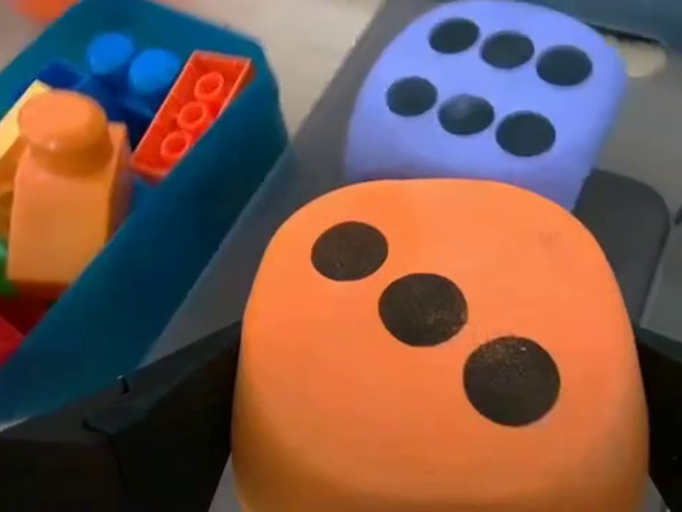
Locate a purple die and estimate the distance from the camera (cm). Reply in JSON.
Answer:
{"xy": [485, 100], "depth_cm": 13.9}

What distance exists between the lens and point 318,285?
0.09 metres

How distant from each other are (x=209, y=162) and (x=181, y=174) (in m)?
0.01

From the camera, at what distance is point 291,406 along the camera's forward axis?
0.253 feet

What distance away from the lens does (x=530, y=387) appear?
73 millimetres

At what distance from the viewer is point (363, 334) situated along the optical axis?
3.21 inches

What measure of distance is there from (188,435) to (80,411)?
0.02 meters

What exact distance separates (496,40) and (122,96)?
0.18 meters

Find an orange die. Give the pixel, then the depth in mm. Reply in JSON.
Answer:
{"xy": [435, 371], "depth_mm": 76}

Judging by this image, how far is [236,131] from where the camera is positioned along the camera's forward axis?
0.20 meters

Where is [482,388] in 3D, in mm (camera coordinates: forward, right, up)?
(74, 23, -22)

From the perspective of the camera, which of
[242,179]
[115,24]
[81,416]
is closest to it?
[81,416]

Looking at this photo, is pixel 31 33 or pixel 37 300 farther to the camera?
pixel 31 33

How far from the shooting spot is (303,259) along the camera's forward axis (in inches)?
3.66

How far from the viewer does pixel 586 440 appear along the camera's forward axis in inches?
2.71

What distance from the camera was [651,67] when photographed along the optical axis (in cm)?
22.5

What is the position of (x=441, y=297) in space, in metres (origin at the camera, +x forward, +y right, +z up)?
(0.083, 0.019, -0.008)

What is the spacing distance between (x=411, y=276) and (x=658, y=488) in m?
0.06

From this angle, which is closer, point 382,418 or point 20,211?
point 382,418
